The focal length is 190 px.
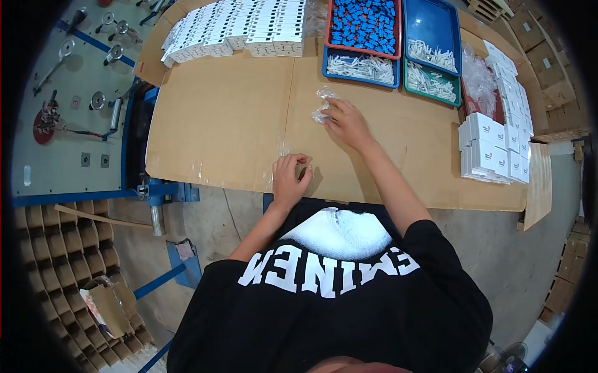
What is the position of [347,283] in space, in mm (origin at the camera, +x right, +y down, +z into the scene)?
(75, 177, 286)

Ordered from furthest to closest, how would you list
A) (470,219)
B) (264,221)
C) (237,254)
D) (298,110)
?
(470,219) → (298,110) → (264,221) → (237,254)

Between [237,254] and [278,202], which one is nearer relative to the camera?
[237,254]

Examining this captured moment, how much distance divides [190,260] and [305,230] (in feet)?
4.900

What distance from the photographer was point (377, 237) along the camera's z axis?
0.377 metres

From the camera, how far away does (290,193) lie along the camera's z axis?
47.4 centimetres

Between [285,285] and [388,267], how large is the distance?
0.550 ft

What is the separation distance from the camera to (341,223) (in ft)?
1.277

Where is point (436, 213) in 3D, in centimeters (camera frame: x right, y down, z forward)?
(97.3, 23.9, 113.8)

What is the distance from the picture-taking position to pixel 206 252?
1292mm

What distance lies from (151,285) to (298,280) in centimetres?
149.6

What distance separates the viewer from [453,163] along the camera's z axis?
0.486 meters

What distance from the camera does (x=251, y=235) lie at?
0.456 meters

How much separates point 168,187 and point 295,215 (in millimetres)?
1184

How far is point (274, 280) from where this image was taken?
0.831 feet

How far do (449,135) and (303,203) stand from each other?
537 mm

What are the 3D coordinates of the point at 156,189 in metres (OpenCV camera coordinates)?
(-1.026, 0.060, 1.046)

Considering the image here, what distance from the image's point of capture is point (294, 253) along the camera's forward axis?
0.306 meters

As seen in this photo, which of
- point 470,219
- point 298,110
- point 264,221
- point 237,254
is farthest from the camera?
point 470,219

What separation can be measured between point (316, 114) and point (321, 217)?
11.79 inches

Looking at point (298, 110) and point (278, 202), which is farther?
point (298, 110)

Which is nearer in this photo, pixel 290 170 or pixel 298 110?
pixel 290 170

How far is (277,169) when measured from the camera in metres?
0.504
